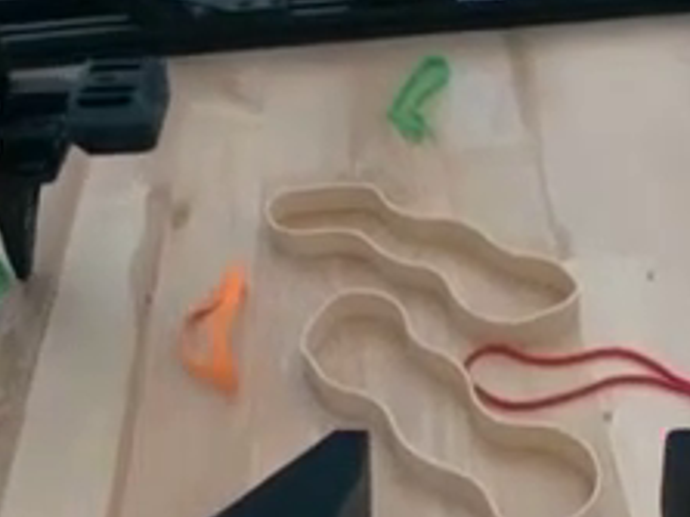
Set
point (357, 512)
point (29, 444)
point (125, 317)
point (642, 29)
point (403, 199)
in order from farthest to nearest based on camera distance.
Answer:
point (642, 29)
point (403, 199)
point (125, 317)
point (29, 444)
point (357, 512)

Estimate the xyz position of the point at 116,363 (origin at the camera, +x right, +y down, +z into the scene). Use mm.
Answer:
(-97, 45, 436)

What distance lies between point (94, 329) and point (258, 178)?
0.12m

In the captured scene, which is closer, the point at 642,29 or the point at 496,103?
the point at 496,103

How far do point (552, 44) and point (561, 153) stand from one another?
10.7cm

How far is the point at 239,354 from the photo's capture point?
1.415 ft

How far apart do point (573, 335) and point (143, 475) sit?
0.606ft

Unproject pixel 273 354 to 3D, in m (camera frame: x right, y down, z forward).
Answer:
(-0.030, 0.041, 0.429)

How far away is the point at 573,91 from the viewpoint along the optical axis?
1.818 feet

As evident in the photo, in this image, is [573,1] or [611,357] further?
[573,1]

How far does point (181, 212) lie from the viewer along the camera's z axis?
0.51m

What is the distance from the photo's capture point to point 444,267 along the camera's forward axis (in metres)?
0.46

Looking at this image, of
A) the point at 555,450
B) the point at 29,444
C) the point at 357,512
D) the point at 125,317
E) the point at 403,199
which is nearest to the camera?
the point at 357,512

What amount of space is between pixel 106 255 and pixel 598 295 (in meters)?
0.23

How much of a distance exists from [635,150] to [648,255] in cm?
8.2

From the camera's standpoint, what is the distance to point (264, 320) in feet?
1.46

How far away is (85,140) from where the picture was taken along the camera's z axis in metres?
0.40

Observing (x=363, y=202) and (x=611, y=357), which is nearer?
(x=611, y=357)

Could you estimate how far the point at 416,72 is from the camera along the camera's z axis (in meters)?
0.58

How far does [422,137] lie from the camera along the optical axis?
0.54 meters

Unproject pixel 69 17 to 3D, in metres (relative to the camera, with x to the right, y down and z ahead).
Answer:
(-0.168, -0.148, 0.635)

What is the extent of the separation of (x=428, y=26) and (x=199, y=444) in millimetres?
319

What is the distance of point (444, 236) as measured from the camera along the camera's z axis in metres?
0.47
